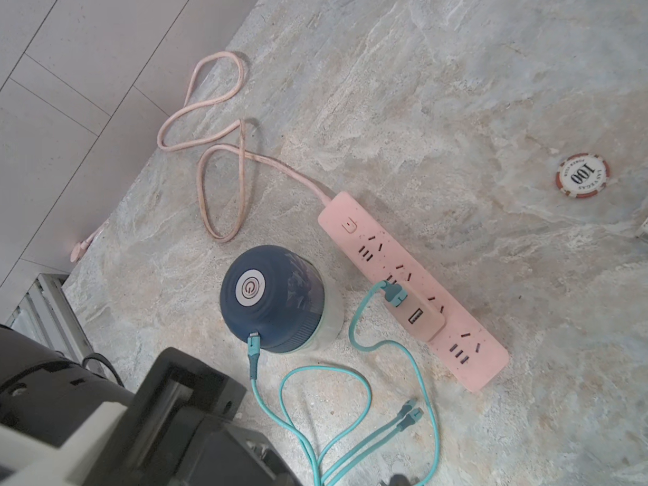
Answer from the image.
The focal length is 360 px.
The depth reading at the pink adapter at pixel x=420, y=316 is 0.269 m.
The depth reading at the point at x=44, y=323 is 0.613 m.
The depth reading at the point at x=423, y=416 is 0.311 m.
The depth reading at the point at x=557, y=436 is 0.262 m.
